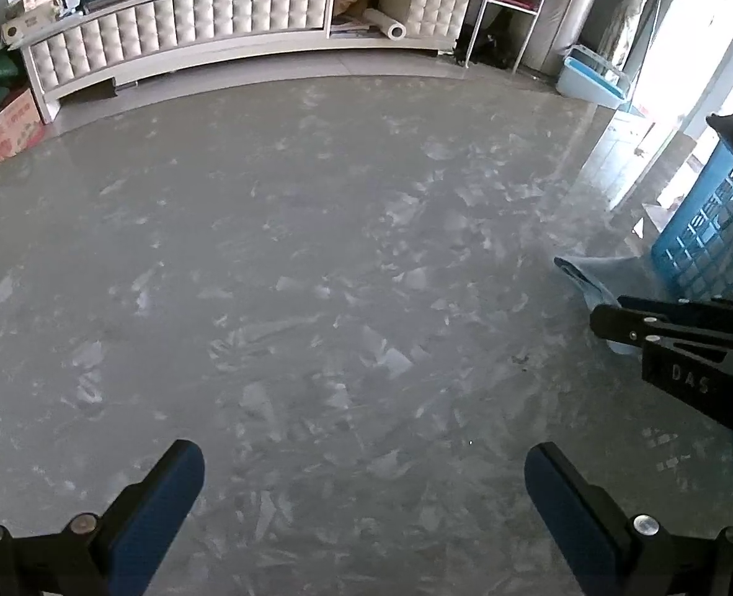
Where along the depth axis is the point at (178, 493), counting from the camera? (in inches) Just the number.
3.2
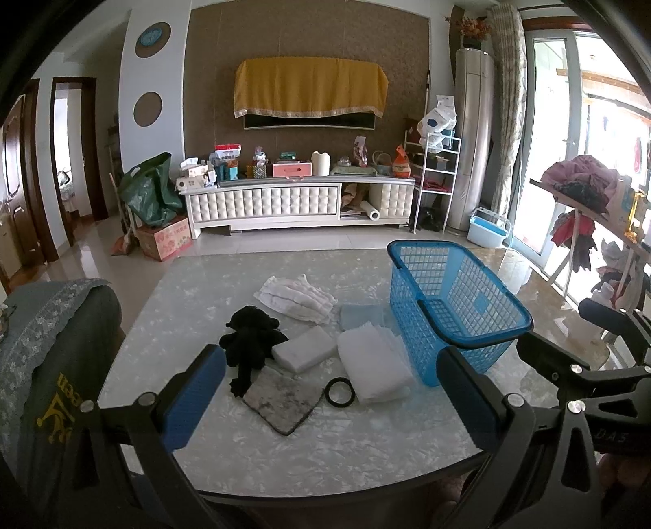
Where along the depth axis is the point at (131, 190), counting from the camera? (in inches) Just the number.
43.4
